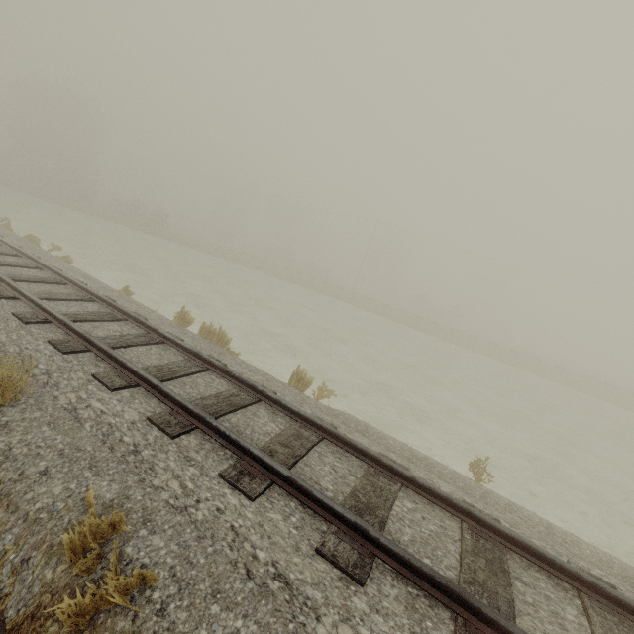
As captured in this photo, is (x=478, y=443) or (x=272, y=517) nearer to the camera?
(x=272, y=517)

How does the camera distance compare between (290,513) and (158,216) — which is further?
(158,216)

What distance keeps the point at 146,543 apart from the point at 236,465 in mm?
1251

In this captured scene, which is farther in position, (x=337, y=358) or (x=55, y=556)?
(x=337, y=358)

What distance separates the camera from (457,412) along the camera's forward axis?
43.2 ft

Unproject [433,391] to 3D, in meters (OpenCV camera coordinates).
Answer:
(5.47, 3.52, 14.90)

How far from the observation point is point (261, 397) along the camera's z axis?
5.99 metres

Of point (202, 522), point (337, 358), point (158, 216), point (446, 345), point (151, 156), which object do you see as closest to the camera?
point (202, 522)

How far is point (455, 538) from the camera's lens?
4156mm

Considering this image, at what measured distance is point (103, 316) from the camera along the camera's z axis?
7402mm

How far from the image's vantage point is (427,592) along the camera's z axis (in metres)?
3.20

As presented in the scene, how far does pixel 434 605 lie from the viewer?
3150 millimetres

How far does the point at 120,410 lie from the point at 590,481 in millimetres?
13912

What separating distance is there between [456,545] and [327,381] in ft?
25.9

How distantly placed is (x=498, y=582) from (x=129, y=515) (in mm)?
4112

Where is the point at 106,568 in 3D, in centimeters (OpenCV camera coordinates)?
(-182, 217, 274)

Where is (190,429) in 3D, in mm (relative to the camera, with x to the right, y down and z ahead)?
(-1790, 1593, 4492)

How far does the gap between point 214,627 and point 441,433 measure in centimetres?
956

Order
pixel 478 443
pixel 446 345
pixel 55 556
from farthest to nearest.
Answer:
pixel 446 345 > pixel 478 443 > pixel 55 556

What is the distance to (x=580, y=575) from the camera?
3908 millimetres
